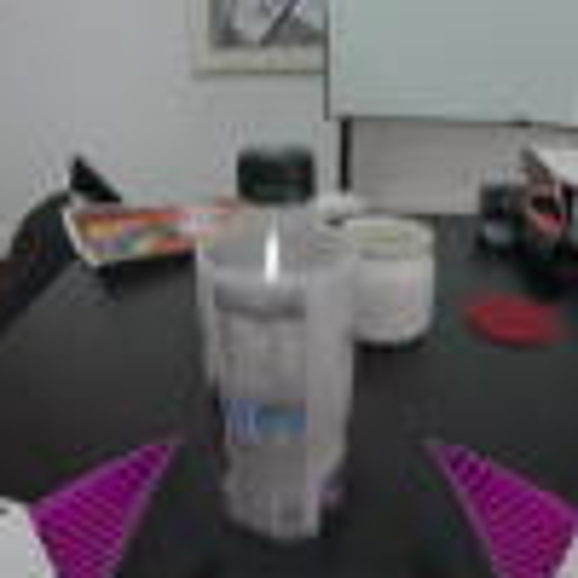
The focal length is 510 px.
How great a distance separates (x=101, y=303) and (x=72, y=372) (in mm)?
122

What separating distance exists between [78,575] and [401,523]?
205 millimetres

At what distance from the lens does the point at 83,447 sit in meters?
0.299

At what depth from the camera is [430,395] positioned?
0.350 m

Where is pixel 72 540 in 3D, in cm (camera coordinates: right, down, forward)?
(-4.8, 5.6, 9.4)

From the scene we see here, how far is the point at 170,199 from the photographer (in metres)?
1.506

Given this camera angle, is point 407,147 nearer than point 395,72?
No

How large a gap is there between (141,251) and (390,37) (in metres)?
0.660

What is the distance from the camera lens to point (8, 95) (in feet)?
4.495

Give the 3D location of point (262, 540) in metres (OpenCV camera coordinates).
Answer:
(-0.014, 0.131, 0.240)

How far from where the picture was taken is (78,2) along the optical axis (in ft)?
4.086

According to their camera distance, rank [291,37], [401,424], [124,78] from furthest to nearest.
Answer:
[124,78]
[291,37]
[401,424]

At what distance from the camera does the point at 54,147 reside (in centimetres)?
144.6

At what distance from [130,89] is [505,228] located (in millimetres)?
1172

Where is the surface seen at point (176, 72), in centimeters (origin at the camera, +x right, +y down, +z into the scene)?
(-33.1, -62.1, 134.3)

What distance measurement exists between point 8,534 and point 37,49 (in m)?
1.628

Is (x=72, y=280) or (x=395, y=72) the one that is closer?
(x=72, y=280)

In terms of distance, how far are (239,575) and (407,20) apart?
3.215ft

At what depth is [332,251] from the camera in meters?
0.190

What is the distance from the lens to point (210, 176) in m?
1.473

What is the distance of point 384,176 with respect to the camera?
1421mm

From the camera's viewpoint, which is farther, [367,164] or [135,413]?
[367,164]

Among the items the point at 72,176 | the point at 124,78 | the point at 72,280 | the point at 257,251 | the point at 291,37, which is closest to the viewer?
the point at 257,251
